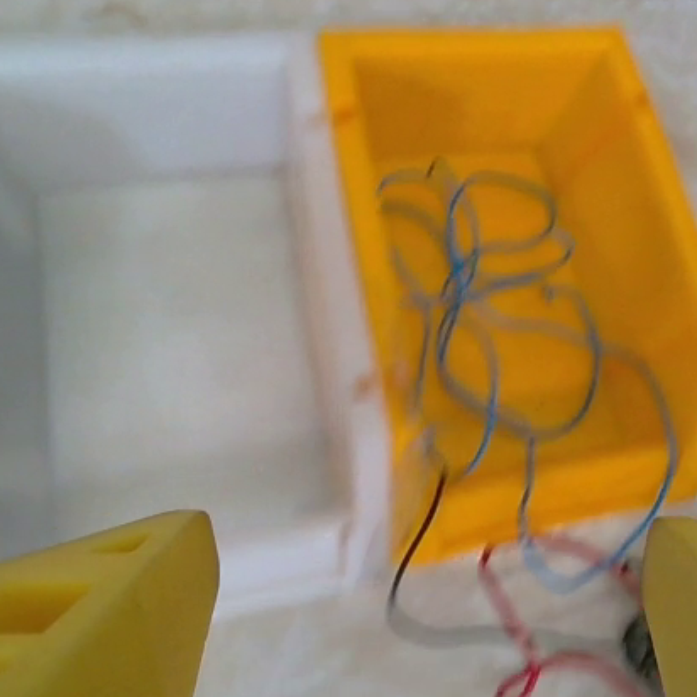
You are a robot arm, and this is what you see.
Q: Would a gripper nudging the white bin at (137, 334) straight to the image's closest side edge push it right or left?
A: Left
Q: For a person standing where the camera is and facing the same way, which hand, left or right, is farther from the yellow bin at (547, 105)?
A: Left
